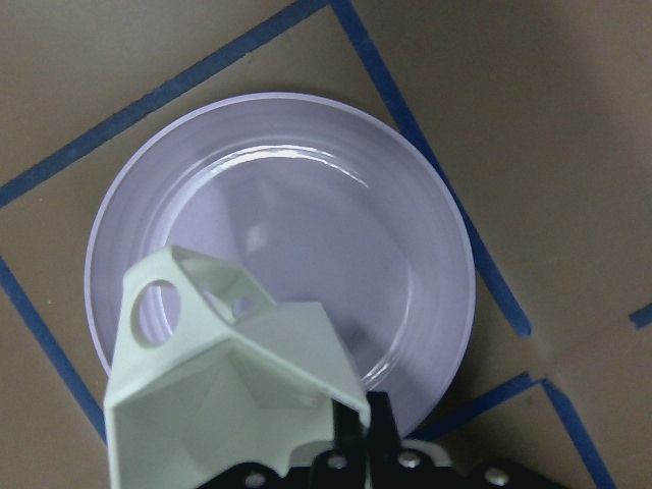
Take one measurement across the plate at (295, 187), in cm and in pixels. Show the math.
True span: about 19.3 cm
Opposite edges: (99, 210), (473, 289)
Apparent span = sqrt((473 - 99)^2 + (289 - 210)^2) = 382 px
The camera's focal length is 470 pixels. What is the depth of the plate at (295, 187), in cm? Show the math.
Depth = focal length * true span / apparent span = 470 * 19.3 / 382 = 23.7 cm
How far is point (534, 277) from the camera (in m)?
0.26
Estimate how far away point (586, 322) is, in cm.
26.5
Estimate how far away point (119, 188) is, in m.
0.24
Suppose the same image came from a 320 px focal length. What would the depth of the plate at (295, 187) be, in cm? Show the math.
Depth = focal length * true span / apparent span = 320 * 19.3 / 382 = 16.2 cm
